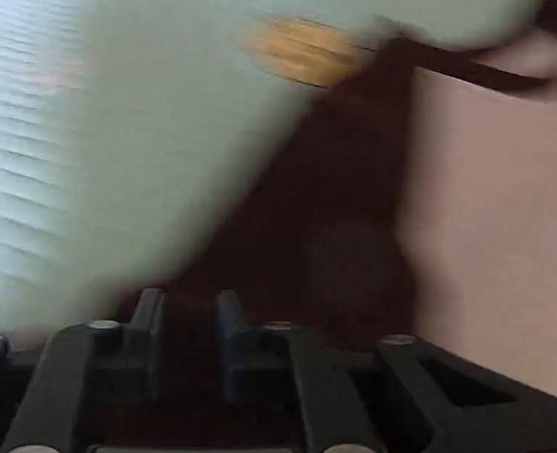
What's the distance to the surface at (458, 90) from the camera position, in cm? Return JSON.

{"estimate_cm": 29.2}

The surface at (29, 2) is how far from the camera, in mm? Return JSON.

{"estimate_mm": 460}

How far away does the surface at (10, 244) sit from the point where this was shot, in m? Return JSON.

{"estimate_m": 0.238}

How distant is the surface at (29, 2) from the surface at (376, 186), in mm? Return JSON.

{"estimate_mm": 420}

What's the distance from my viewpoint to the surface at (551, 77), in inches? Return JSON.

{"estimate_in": 12.2}

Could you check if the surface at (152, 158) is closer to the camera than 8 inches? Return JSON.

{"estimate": false}

